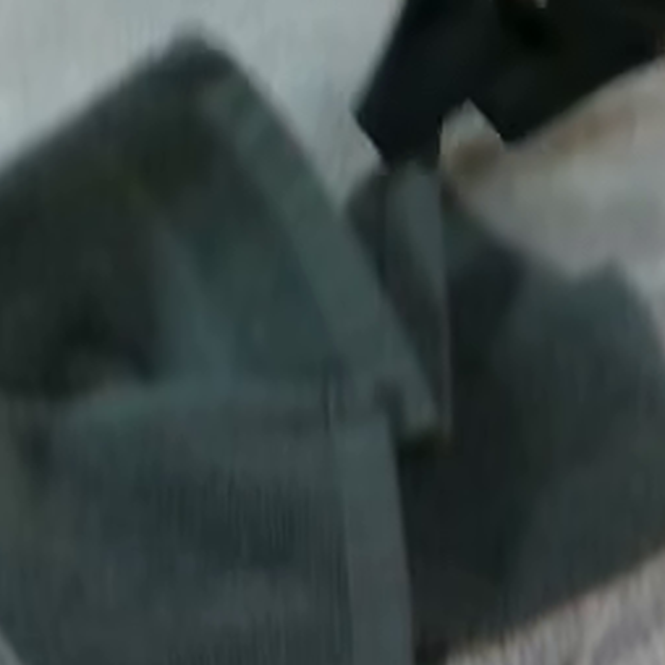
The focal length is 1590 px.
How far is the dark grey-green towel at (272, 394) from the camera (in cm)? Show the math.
Actual size ≈ 18.4 cm
Edge pixels: (74, 119), (454, 645)
Apparent size = √((454 - 74)² + (645 - 119)²) = 649 px
Depth = focal length × actual size / apparent size = 1590 × 18.4 / 649 = 45.1 cm
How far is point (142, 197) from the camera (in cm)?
45.2
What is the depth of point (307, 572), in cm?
41.0
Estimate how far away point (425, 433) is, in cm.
43.5
